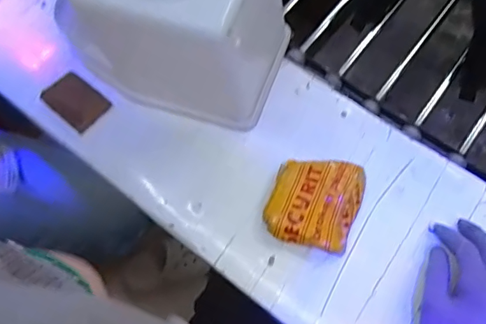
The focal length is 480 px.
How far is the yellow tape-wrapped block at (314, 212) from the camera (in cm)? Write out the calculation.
Endpoints: (271, 191), (357, 212)
Actual size: about 9.0 cm
Size in pixels = sqrt((357 - 271)^2 + (212 - 191)^2) = 89 px
Distance = focal length * actual size / size in pixels = 480 * 9.0 / 89 = 48.5 cm
